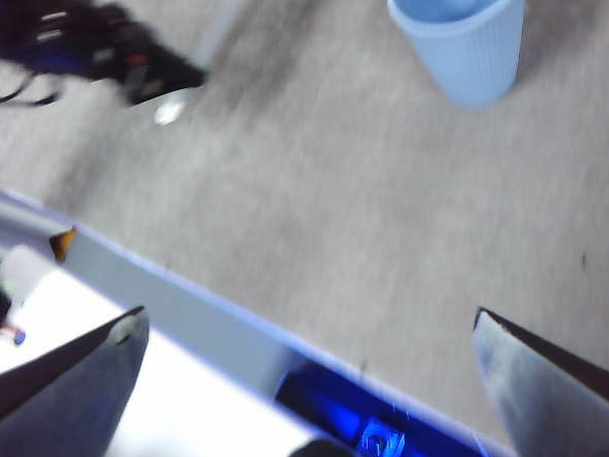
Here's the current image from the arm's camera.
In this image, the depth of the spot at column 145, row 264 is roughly 0.468 metres.
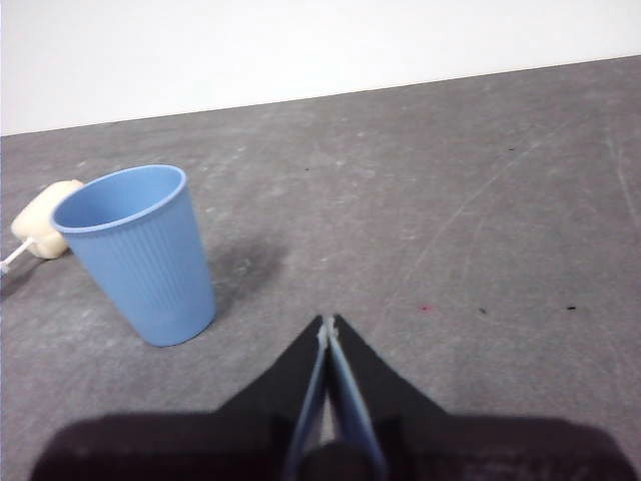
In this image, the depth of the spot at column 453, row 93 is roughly 0.655 metres.
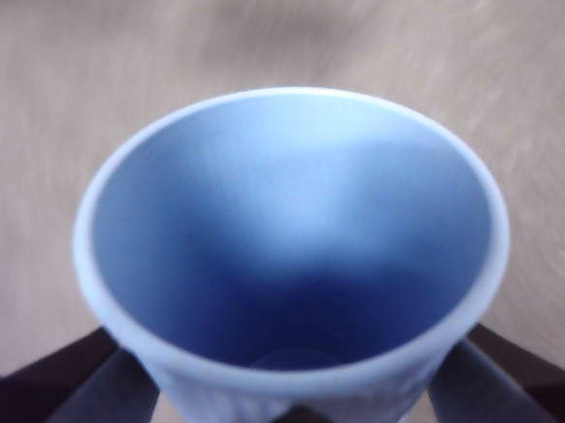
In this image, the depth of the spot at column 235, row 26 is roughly 0.247 metres.
